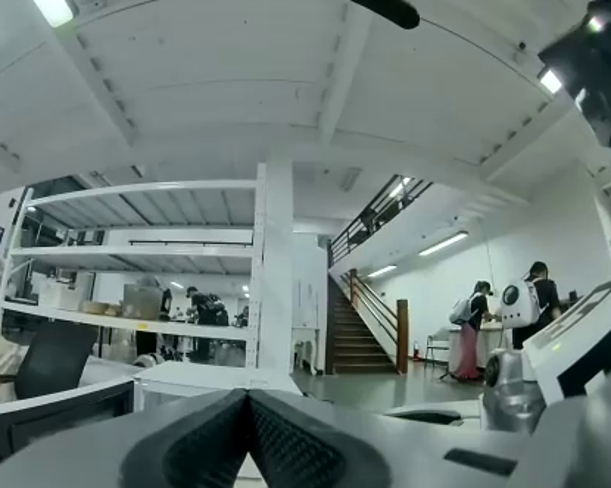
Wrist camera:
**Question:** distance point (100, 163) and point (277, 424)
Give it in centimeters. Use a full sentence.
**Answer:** The distance of point (100, 163) from point (277, 424) is about 276 centimeters.

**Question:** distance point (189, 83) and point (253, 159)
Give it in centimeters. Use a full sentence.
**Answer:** The distance of point (189, 83) from point (253, 159) is about 88 centimeters.

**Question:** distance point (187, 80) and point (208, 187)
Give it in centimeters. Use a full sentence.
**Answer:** The distance of point (187, 80) from point (208, 187) is about 111 centimeters.

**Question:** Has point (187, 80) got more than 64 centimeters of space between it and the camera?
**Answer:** yes

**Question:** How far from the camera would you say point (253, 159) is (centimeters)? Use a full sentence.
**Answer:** Measured from the camera, point (253, 159) is 208 centimeters away.

